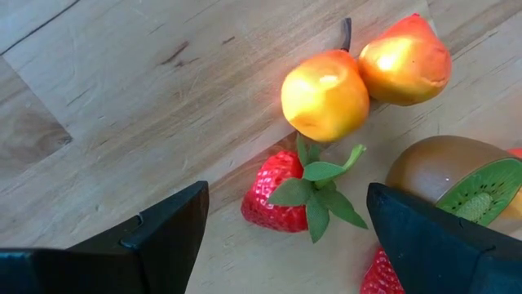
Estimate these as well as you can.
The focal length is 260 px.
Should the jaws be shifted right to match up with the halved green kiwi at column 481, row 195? Yes
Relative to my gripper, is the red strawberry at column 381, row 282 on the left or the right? Right
